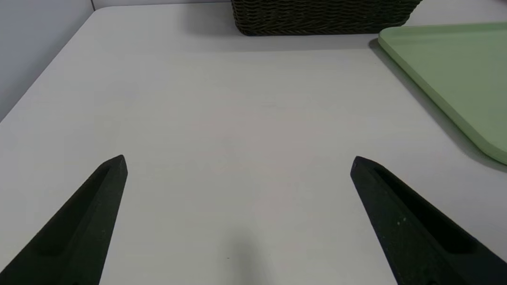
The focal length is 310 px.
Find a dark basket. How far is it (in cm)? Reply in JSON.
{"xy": [264, 17], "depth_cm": 40.9}
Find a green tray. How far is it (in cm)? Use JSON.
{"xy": [458, 58], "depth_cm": 36.0}
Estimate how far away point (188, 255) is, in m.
0.194
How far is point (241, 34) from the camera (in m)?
0.440
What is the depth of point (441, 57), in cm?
36.3
